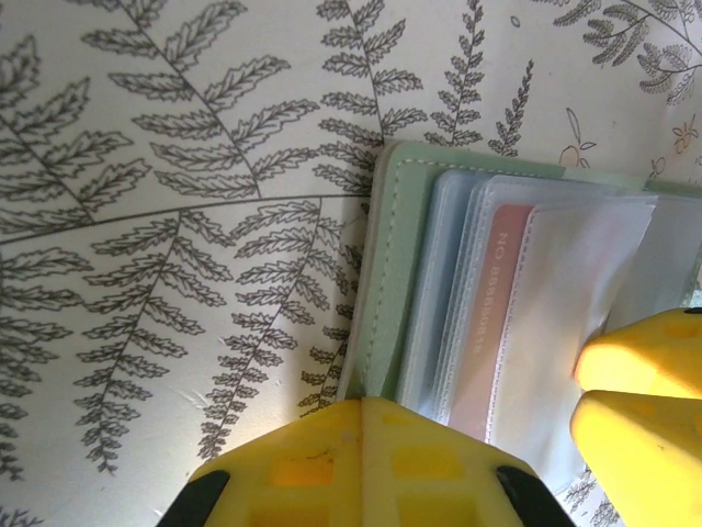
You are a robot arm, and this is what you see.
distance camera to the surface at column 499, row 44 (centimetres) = 9.1
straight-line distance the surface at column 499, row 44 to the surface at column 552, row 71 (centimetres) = 2.0
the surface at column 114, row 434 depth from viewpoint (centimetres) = 7.0
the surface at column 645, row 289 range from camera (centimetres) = 15.7
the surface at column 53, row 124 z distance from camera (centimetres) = 5.5
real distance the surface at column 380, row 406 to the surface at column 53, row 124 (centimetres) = 7.1
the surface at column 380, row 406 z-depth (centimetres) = 8.5
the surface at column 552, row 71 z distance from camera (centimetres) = 10.1
